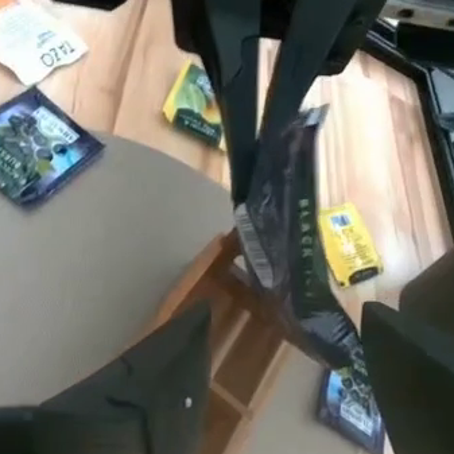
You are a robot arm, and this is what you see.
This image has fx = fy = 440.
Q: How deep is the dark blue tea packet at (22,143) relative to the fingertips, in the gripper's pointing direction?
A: Estimated 190 millimetres.
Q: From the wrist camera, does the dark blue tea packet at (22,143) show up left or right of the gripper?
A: Hmm, left.
